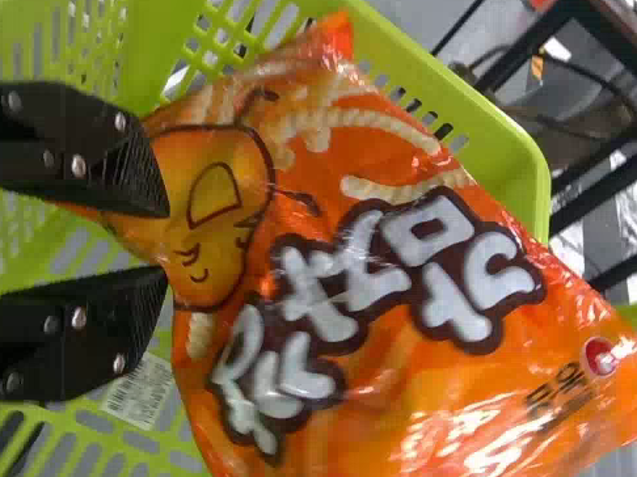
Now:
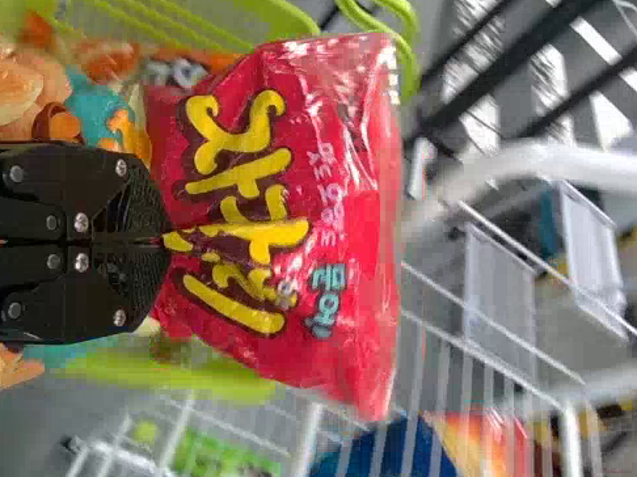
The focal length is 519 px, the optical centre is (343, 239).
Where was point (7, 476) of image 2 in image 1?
out of view
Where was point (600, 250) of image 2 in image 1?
out of view
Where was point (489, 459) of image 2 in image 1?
out of view
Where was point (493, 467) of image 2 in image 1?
out of view
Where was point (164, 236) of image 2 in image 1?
moved
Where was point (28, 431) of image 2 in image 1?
out of view
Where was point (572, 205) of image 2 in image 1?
out of view
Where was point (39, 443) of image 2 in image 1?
out of view
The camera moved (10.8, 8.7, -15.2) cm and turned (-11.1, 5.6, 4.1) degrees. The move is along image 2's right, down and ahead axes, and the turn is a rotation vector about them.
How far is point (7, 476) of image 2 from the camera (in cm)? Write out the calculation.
Match in image 1: out of view, so can't triangulate
Estimated depth ≈ 93.9 cm
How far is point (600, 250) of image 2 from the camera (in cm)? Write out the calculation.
Match in image 1: out of view, so can't triangulate
Estimated depth ≈ 177.5 cm
